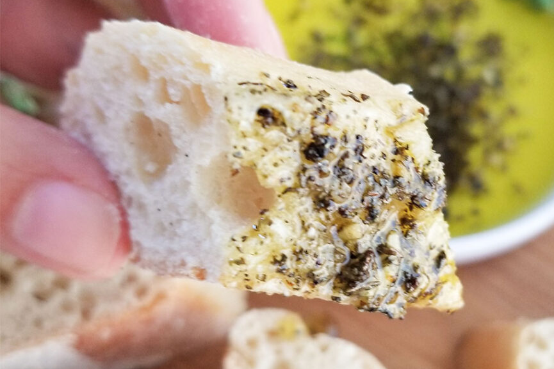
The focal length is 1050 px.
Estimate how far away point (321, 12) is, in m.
0.253
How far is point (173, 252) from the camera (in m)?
0.174
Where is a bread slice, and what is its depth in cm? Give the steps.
Position in the image: (265, 168)
Edges: (68, 77), (452, 257)
Span in pixels = sqrt((452 - 68)^2 + (257 - 77)^2) = 424 px
Actual span: about 6.6 cm
Distance = focal length * actual span / span in pixels = 1050 * 6.6 / 424 = 16.3 cm
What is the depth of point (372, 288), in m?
0.163
